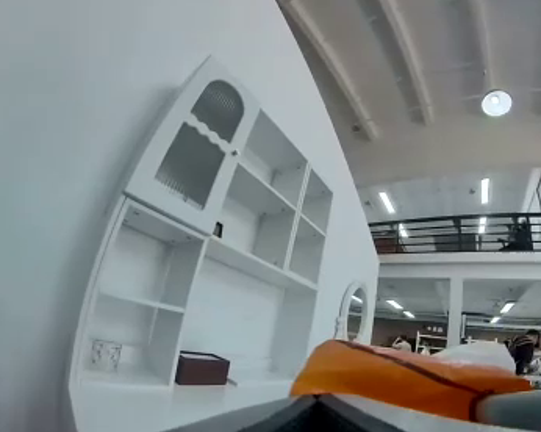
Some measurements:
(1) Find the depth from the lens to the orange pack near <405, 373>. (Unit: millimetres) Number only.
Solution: 106
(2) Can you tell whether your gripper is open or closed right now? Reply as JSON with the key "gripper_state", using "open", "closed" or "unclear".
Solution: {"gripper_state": "unclear"}
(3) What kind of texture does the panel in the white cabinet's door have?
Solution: Fine ribbed or grid-like texture
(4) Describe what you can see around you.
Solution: I see a white shelving unit with open compartments and a small cabinet door against a pale wall, tilted in my view. An orange item lies in the foreground near the bottom of the view. Beyond it is a large hall with ceiling lights and an upper level with a dark railing.
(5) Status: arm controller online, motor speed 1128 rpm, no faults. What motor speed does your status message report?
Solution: The reported motor speed is 1128 rpm.
